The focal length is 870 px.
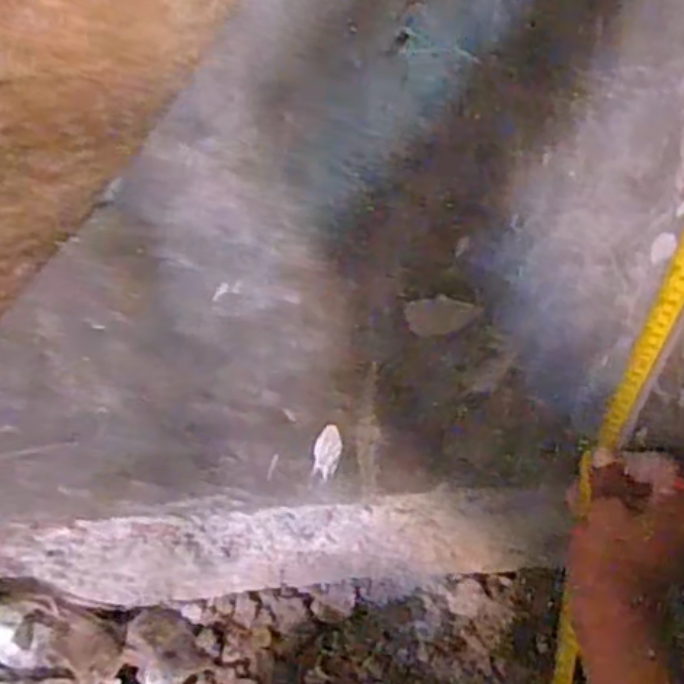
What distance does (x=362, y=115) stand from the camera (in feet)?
1.177

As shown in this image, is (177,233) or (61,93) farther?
(177,233)

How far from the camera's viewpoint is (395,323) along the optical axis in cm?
46.8

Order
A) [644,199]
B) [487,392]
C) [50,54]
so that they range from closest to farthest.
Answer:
[50,54], [644,199], [487,392]

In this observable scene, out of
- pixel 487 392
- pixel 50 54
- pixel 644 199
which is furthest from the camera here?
pixel 487 392

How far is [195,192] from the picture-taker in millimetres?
391

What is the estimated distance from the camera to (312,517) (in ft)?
2.179

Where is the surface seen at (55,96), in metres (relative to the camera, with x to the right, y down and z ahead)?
(-0.034, -0.029, 0.111)

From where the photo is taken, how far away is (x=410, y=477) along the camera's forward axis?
60.6 centimetres

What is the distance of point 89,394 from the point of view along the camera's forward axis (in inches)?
20.15

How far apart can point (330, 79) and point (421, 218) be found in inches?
3.31

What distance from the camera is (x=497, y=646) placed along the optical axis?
0.787m

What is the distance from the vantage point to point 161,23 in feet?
0.385

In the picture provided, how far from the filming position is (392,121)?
1.183ft

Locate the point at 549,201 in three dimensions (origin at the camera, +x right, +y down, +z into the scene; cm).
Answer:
(9.8, -6.4, 40.2)

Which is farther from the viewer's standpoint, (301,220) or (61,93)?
(301,220)

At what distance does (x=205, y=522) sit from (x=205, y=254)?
0.292m

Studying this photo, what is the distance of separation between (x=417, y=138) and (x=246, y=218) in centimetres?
8.9

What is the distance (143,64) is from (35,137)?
0.057 ft

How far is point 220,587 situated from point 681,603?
0.434m

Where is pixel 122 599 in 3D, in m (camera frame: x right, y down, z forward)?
(-0.198, 0.238, 0.800)

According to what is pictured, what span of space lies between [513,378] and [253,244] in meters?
0.182
